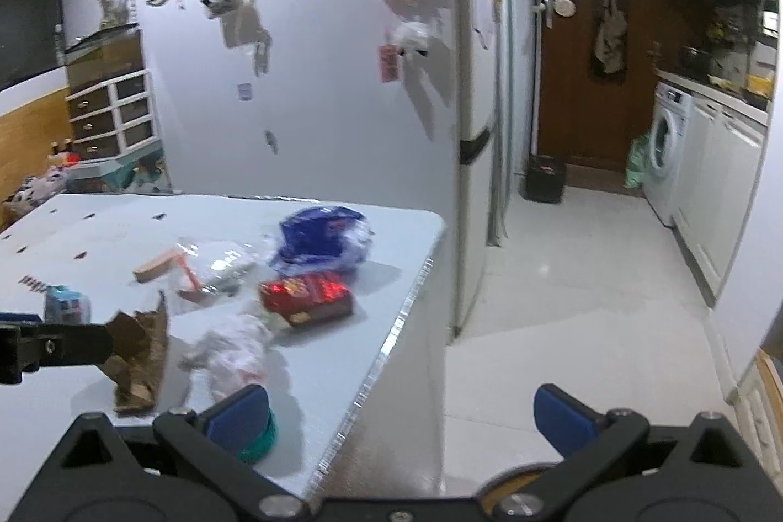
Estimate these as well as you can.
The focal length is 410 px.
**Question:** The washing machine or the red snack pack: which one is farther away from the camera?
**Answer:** washing machine

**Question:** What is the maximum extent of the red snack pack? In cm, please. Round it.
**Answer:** 8

